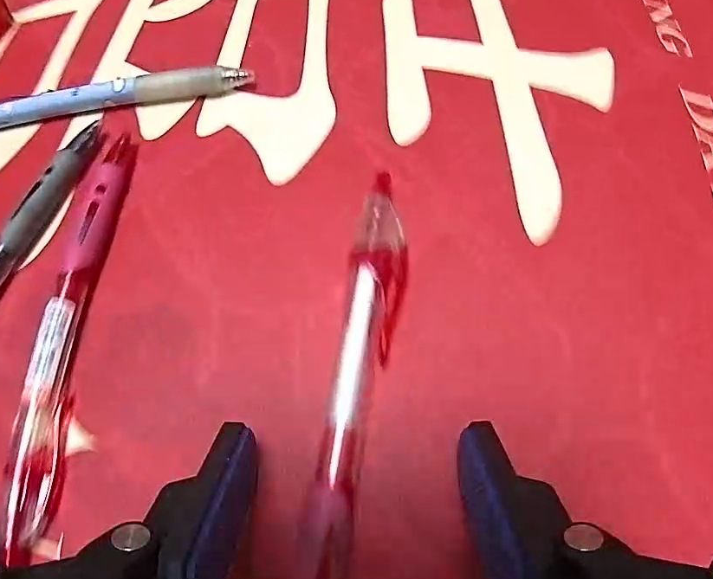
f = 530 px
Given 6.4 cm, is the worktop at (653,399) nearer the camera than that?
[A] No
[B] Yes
A
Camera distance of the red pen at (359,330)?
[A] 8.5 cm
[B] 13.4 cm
B
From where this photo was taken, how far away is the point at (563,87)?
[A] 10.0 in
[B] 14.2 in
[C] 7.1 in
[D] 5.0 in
C
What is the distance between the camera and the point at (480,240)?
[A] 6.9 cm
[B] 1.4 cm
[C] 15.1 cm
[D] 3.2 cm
C
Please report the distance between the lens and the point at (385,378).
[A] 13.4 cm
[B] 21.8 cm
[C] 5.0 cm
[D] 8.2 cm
A
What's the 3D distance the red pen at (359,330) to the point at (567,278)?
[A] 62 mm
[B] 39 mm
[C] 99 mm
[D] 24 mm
A
